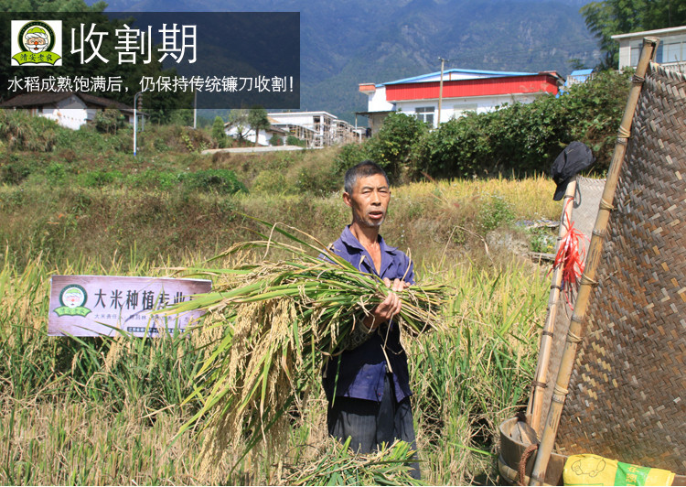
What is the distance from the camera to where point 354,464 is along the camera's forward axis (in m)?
1.68

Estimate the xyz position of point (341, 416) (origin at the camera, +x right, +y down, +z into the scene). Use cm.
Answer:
(-1, 66, 194)

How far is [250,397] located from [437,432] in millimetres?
1862

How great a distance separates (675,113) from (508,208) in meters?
6.81

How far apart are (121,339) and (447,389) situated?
6.48ft

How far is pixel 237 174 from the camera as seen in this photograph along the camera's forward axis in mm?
24469

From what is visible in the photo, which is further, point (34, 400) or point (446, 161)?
point (446, 161)

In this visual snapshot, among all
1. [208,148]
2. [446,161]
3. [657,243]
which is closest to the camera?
[657,243]

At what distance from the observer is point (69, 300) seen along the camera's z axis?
309cm

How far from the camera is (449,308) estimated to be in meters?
3.64

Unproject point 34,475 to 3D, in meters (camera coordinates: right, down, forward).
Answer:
(-1.39, 1.05, 2.30)

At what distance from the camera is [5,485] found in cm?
225

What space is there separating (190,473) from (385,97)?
3915cm

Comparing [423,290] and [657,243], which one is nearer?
[657,243]

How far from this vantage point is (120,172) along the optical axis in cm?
1997

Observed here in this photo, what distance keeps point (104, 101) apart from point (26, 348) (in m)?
42.2

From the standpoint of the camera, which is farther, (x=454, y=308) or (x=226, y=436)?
(x=454, y=308)

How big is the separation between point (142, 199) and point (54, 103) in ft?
106

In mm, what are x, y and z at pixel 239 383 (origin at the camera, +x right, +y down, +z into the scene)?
(-363, 487, 1780)

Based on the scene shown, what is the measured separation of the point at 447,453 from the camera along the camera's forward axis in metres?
2.64

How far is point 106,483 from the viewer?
2250 millimetres

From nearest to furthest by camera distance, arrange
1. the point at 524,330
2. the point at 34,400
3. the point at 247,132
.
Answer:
1. the point at 34,400
2. the point at 524,330
3. the point at 247,132

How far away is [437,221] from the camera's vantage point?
27.5 ft
